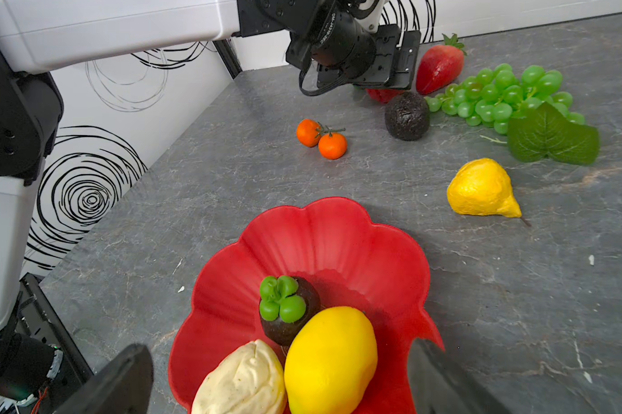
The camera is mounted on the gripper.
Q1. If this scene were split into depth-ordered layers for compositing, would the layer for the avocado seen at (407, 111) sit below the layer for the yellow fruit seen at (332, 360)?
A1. yes

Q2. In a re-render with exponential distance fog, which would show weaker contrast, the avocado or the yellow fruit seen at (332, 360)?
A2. the avocado

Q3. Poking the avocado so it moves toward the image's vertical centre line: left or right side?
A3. right

